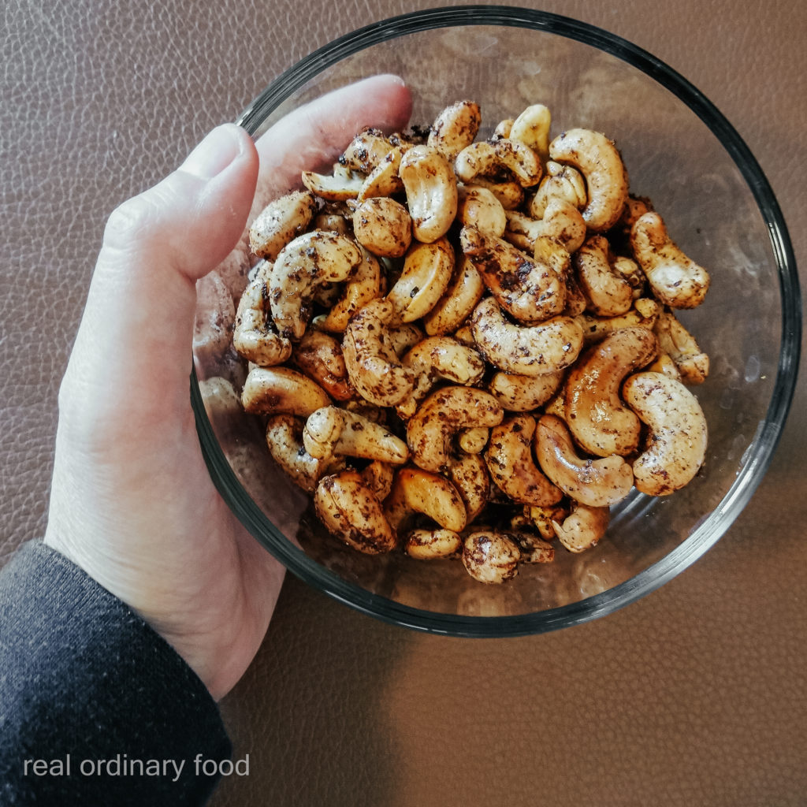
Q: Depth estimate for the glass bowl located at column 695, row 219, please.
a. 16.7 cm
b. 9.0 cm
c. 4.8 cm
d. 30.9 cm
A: d.
